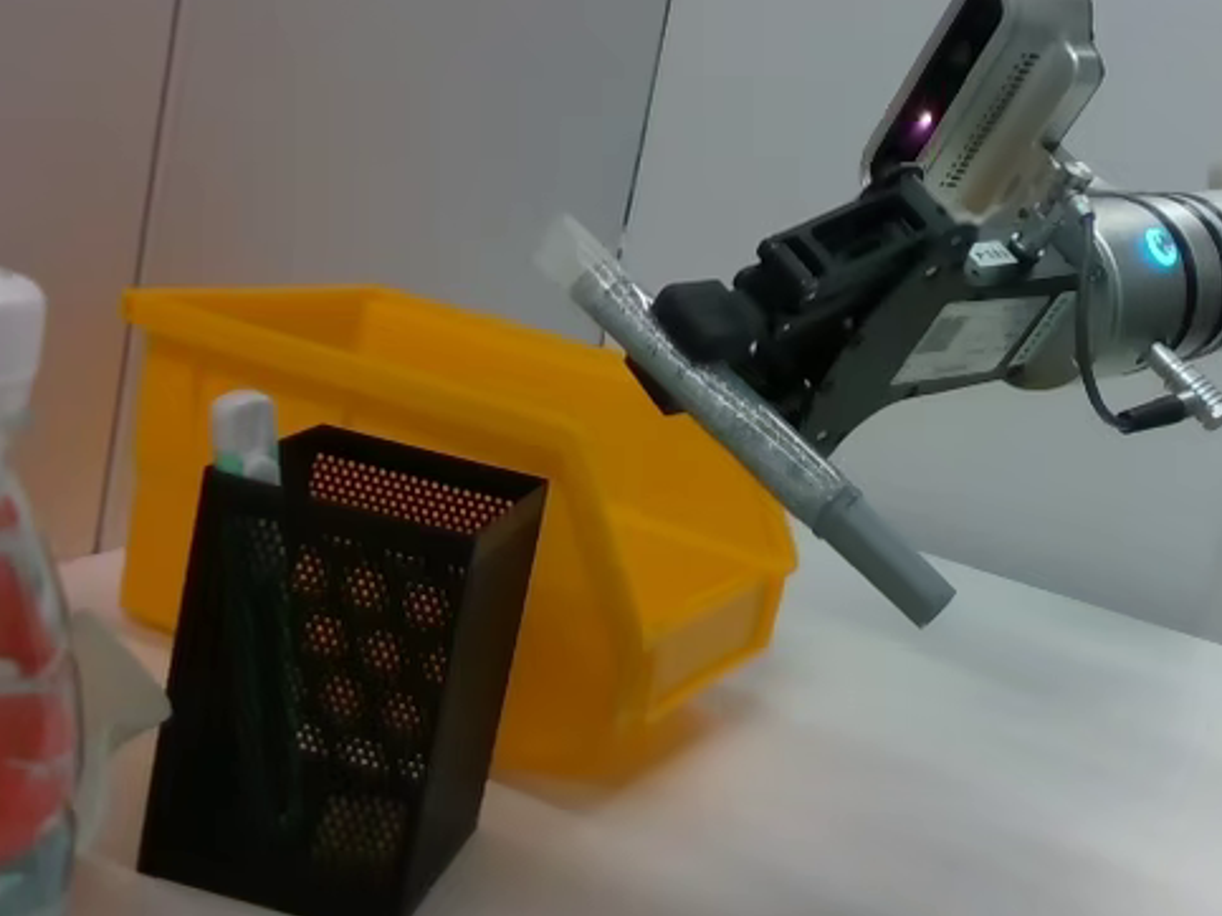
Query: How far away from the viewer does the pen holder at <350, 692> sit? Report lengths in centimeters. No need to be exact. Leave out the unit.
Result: 40
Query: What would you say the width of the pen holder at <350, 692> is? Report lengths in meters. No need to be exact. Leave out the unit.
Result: 0.10
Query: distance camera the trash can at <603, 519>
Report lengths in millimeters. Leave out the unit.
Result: 485
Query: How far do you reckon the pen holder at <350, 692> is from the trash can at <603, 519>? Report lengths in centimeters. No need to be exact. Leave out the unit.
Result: 11
